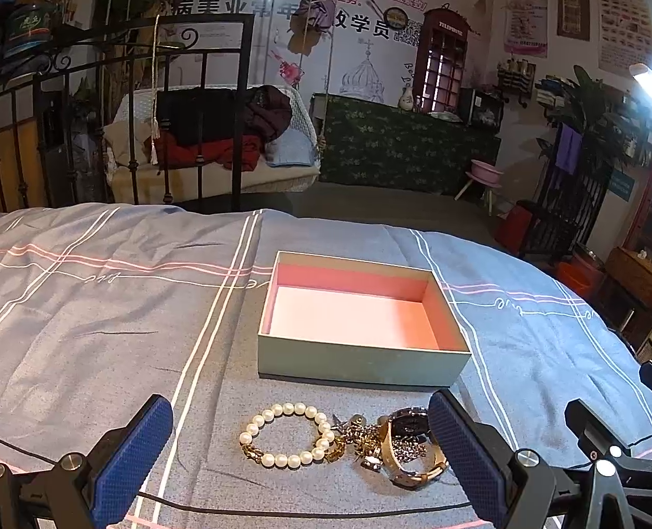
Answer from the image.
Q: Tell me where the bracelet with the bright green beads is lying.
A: Its beads are white; it's on the bedspread.
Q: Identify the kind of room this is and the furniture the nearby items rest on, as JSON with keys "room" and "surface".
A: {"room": "bedroom", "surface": "bed"}
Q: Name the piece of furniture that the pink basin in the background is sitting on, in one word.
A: Stool
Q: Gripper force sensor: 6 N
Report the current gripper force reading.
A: The gripper force sensor reads 6 N.
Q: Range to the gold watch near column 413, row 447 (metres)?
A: 0.220 m
